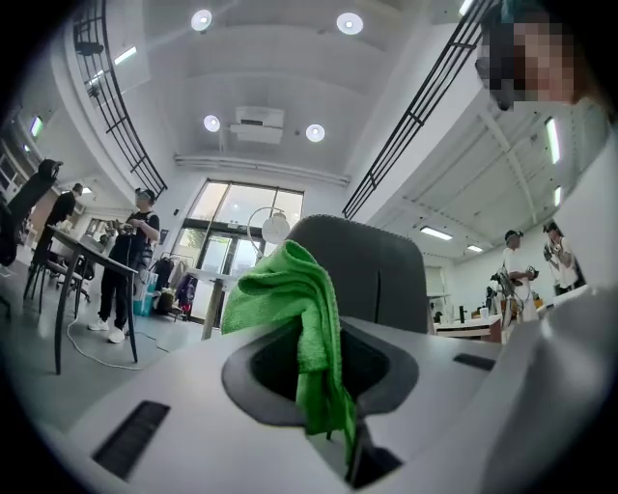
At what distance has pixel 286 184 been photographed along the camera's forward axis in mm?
4835

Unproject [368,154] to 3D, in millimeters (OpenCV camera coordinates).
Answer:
(1619, -2580, 3561)

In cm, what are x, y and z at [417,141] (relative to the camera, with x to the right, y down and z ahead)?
(155.0, -152.9, 156.1)

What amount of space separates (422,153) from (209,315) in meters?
2.631

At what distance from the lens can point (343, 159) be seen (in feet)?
14.865

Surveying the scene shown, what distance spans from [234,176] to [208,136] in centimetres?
195.2

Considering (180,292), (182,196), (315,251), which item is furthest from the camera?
(182,196)

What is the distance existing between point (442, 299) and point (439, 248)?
212.3 cm

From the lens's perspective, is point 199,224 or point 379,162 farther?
point 199,224

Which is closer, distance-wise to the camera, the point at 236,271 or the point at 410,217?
the point at 410,217

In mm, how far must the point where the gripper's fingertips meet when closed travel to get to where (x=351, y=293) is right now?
120

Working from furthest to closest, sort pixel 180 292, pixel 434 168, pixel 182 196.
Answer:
pixel 182 196
pixel 180 292
pixel 434 168

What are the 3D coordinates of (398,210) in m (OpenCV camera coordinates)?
(1.875, -0.762, 2.813)

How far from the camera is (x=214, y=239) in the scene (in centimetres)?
365.0

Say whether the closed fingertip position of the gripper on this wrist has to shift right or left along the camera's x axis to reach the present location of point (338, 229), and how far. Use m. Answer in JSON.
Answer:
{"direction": "right", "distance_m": 0.038}

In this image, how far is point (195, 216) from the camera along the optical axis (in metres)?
3.800

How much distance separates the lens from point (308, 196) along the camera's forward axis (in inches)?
187.83

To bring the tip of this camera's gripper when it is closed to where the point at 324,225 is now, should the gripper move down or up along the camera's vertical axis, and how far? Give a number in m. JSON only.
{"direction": "up", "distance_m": 0.087}

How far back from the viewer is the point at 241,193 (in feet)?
14.923

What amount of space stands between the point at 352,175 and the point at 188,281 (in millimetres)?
5570

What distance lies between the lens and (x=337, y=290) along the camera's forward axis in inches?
8.29

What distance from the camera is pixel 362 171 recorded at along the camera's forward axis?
3.854m

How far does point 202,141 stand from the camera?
397.9 cm

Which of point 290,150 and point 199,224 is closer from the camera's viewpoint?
point 199,224

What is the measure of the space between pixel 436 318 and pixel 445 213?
3647mm

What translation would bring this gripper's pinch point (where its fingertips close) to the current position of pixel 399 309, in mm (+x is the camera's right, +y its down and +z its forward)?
(155, 63, 123)

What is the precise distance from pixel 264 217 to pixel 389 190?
11.366 ft
